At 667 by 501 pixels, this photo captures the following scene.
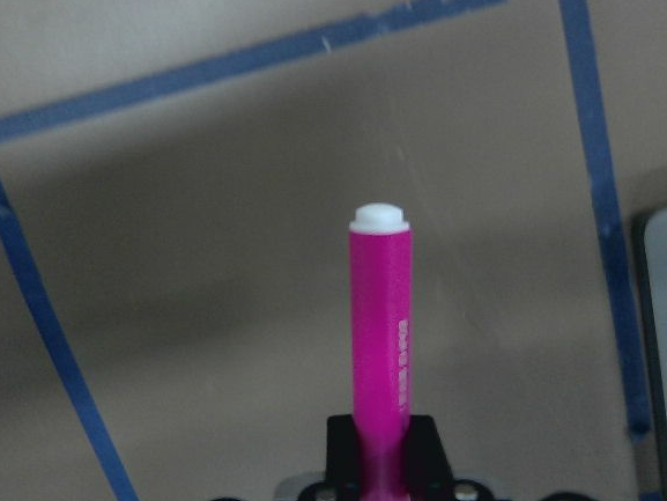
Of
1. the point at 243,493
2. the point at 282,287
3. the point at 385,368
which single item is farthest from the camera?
the point at 243,493

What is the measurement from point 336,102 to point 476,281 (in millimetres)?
87

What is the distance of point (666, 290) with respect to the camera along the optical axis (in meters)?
0.205

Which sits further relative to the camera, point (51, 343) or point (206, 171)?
point (51, 343)

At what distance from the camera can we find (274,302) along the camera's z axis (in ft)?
0.703

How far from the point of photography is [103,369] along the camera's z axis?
0.224 m

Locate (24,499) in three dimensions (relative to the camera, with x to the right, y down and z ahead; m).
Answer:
(-0.140, 0.113, 0.242)

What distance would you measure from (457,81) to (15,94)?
0.159m

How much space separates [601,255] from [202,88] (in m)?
0.162

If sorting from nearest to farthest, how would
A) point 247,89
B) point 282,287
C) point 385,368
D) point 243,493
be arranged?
point 385,368 < point 247,89 < point 282,287 < point 243,493

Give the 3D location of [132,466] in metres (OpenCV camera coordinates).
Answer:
(-0.089, 0.096, 0.237)

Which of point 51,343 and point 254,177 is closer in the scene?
point 254,177

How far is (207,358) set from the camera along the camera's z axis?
8.72 inches

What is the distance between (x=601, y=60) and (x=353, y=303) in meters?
0.129

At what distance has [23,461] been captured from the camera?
237 mm

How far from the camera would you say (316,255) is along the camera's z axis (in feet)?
0.684

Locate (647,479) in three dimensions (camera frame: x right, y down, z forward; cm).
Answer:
(13.8, 10.1, 23.3)

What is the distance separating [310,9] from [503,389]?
16.5 centimetres

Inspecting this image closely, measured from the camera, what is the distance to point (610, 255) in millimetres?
206

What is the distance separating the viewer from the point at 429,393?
0.732 feet

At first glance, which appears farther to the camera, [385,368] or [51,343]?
[51,343]

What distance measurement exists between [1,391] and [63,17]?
0.504ft

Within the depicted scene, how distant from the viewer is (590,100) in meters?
0.191
